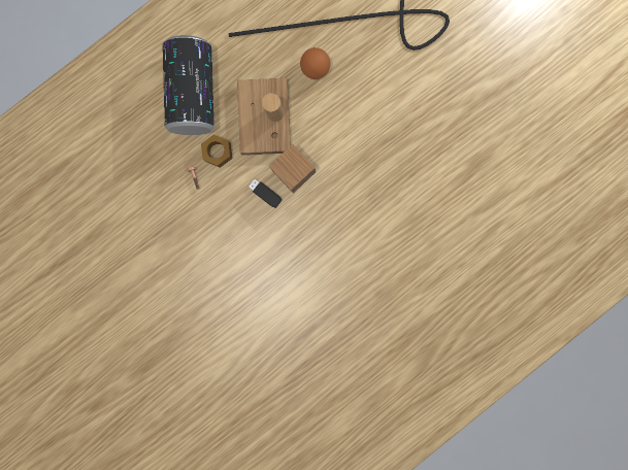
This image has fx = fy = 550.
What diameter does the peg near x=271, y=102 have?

2.4 cm

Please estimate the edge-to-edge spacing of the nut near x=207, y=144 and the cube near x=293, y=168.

6.0 cm

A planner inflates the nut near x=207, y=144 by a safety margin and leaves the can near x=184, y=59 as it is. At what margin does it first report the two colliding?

0.5 cm

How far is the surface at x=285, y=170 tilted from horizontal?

0 degrees

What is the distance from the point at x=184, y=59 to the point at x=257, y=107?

11.6 cm

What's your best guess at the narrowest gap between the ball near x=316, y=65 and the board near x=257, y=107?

2.3 cm

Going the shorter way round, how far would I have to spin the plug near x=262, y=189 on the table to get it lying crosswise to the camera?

38 degrees

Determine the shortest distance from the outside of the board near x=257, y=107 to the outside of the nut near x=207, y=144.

1.4 cm

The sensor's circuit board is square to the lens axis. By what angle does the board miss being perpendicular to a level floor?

88 degrees

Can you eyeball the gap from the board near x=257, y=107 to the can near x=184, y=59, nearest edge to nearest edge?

3.4 cm

